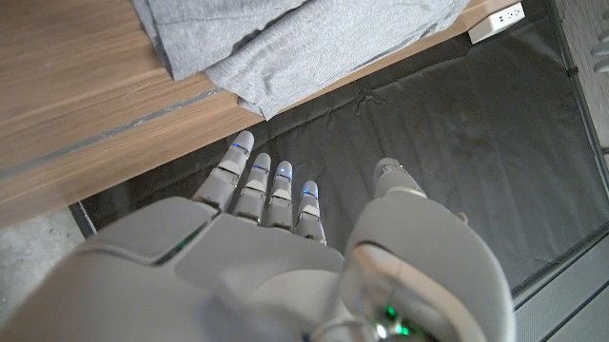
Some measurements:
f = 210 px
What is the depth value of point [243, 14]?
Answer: ~0.178 m
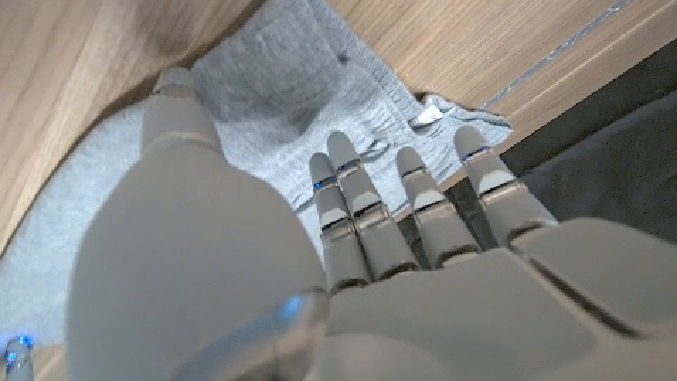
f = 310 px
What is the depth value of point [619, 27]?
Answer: ~0.367 m
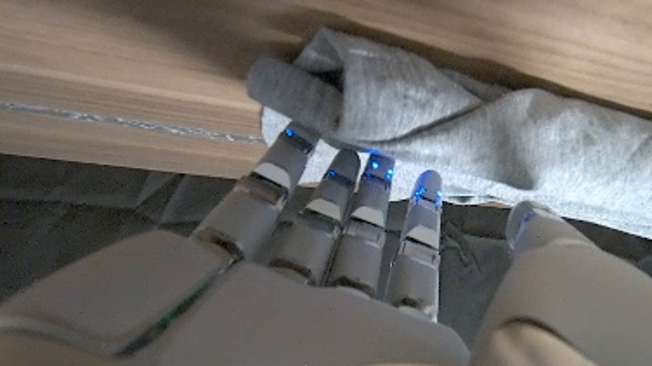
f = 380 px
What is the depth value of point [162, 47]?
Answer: ~0.151 m
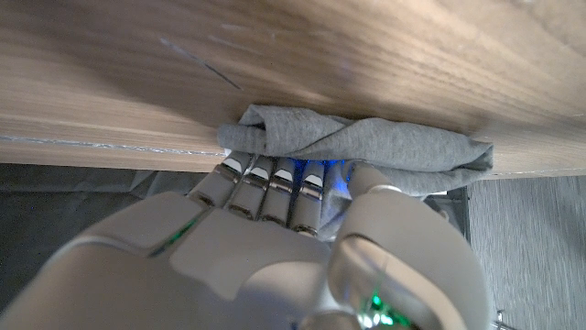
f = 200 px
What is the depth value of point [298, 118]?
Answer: ~0.101 m
